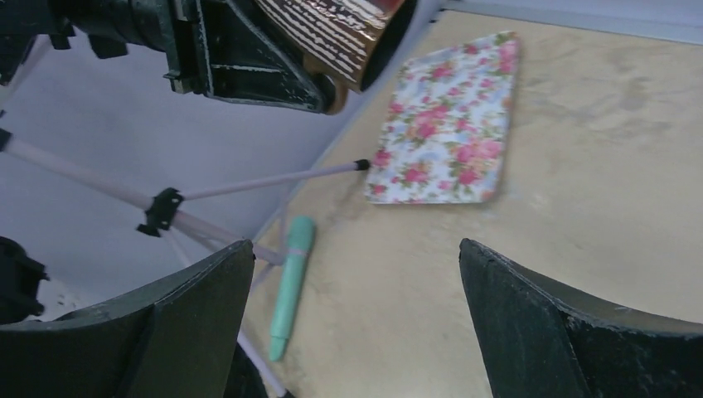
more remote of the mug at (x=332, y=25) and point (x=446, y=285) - Point (x=446, y=285)
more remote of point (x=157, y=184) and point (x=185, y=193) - Point (x=157, y=184)
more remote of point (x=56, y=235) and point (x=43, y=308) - Point (x=56, y=235)
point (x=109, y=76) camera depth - 52 centimeters
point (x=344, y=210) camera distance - 62 centimeters
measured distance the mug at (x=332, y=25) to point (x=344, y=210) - 44 centimeters
